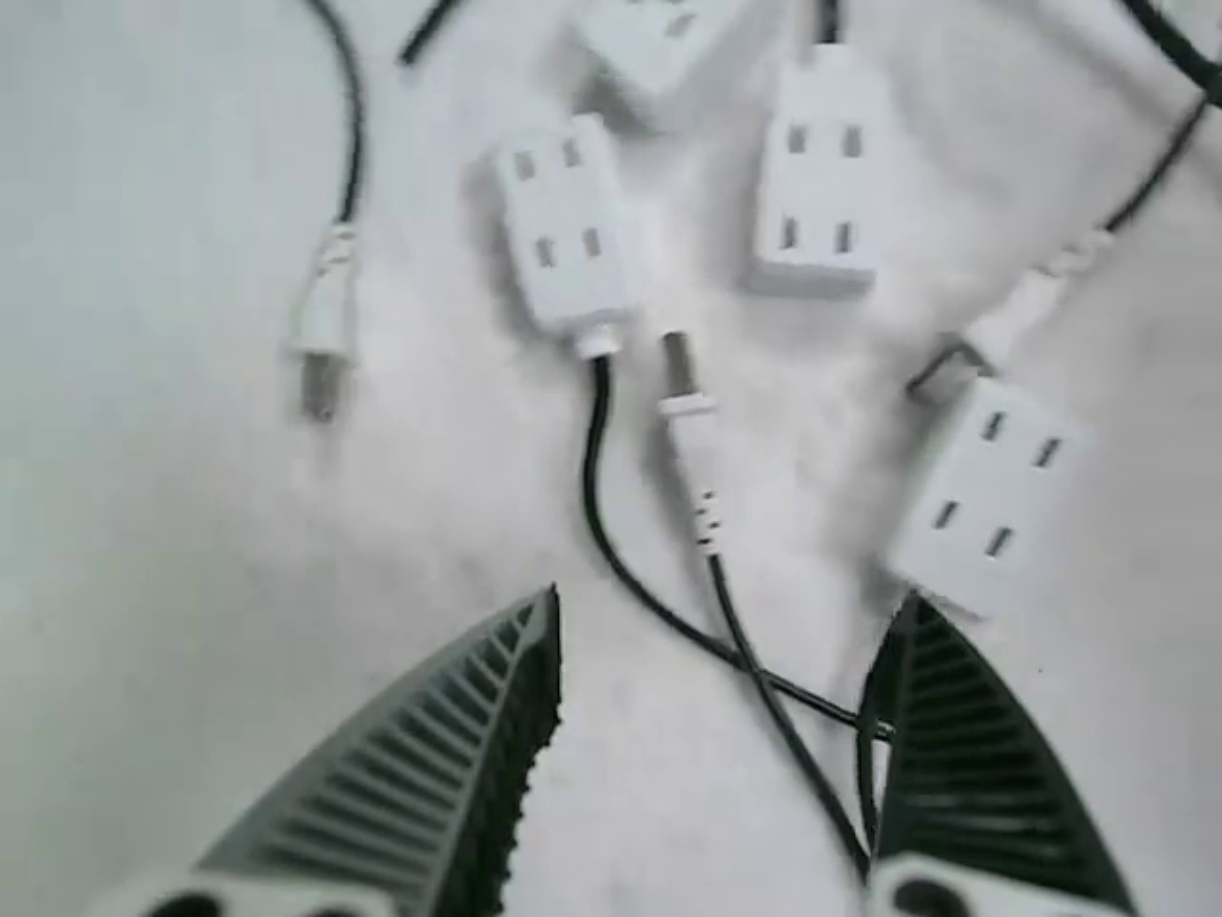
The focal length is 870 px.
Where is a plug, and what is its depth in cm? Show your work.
Location: (816, 247)
Edge pixels: (810, 295), (842, 46)
Size in pixels = sqrt((842 - 810)^2 + (295 - 46)^2) = 251 px
True size ≈ 5.2 cm
Depth = focal length * true size / size in pixels = 870 * 5.2 / 251 = 18.0 cm
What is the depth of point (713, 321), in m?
0.20
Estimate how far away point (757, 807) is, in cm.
19.6
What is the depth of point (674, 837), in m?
0.20
